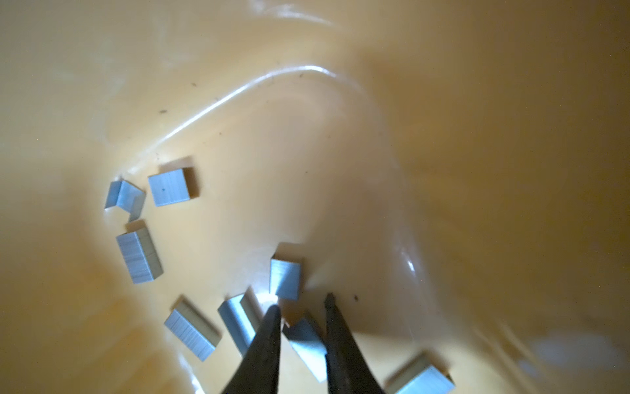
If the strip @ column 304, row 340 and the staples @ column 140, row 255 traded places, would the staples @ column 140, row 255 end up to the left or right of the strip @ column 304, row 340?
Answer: right
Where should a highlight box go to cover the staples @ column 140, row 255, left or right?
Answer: left
